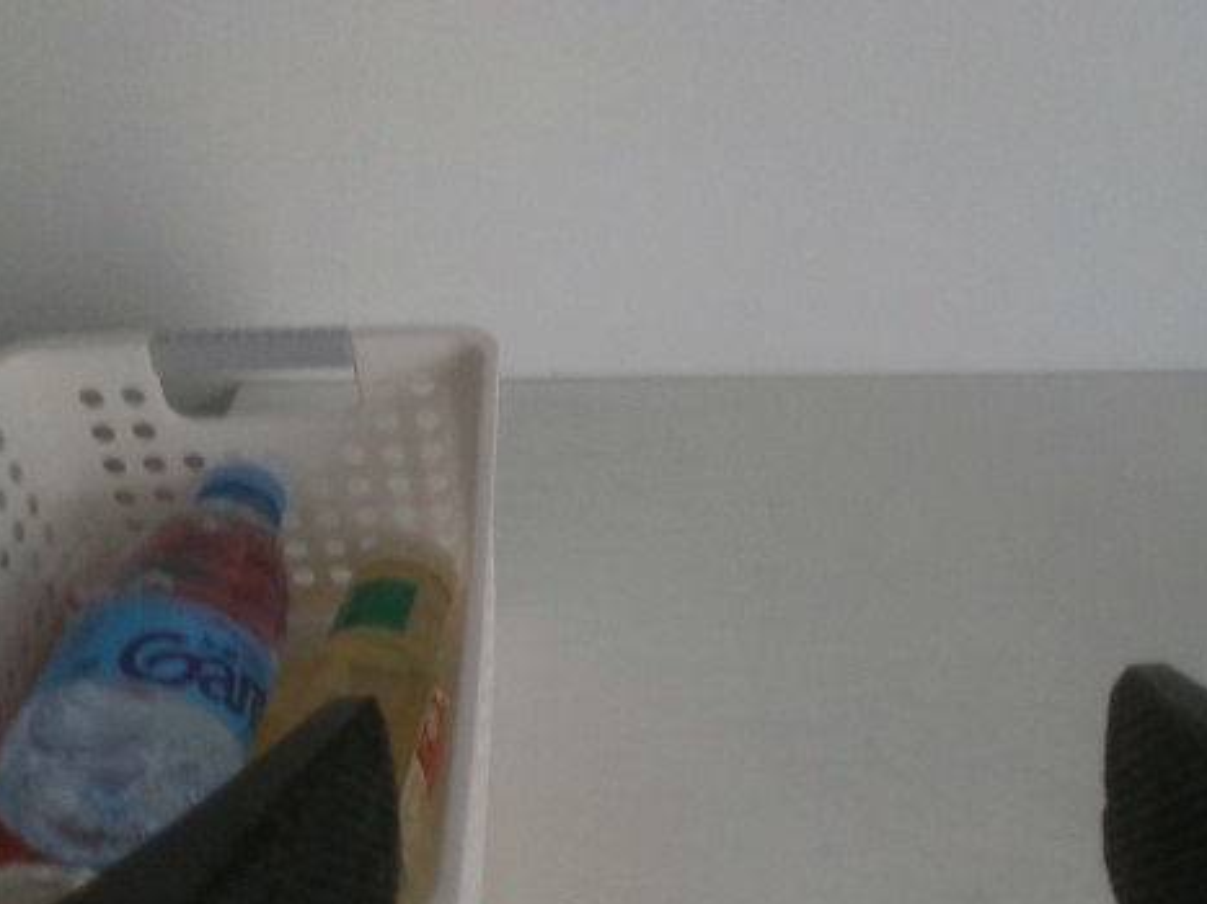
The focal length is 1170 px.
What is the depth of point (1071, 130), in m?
0.60
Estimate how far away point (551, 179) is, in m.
0.60
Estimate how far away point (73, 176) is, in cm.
58.0
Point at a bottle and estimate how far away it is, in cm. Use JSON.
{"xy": [135, 724], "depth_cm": 33.0}
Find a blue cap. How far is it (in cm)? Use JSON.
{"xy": [239, 481], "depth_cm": 45.0}
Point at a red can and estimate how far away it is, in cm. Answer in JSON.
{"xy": [14, 879], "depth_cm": 32.1}
